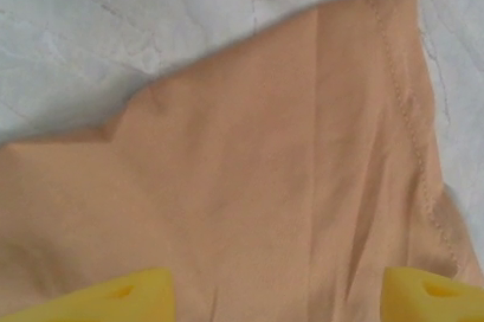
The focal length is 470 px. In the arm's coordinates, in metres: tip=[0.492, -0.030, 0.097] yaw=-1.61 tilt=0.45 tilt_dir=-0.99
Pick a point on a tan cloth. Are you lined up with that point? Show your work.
Tan cloth: at (271, 173)
Where the gripper would land: (196, 180)
Gap right in the image: about 0.027 m
Gap up in the image: about 0.000 m
Image right, in the arm's axes = (cos(yaw), sin(yaw)) = (cos(-1.61), sin(-1.61)) = (-0.039, -0.999)
Image up, in the arm's axes = (-sin(yaw), cos(yaw)) = (0.999, -0.039)
Move = gap right * image right + gap up * image up = 0.027 * (-0.039, -0.999) + 0.000 * (0.999, -0.039) = (-0.001, -0.027) m
New position = tip + move = (0.492, -0.030) + (-0.001, -0.027) = (0.491, -0.057) m
Distance to move = sqrt((-0.001)^2 + (-0.027)^2) = 0.027 m
Lined up (within 0.02 m)? 0.027 >= 0.02, so no
